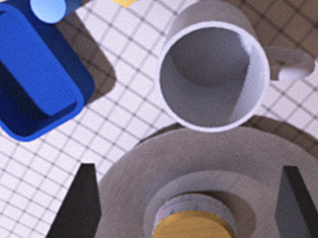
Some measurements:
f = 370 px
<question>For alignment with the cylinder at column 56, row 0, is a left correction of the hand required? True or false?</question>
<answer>true</answer>
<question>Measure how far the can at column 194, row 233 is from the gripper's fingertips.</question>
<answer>The fingertips are 23.2 cm from the can at column 194, row 233.</answer>
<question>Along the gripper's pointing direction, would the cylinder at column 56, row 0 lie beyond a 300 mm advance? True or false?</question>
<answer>false</answer>
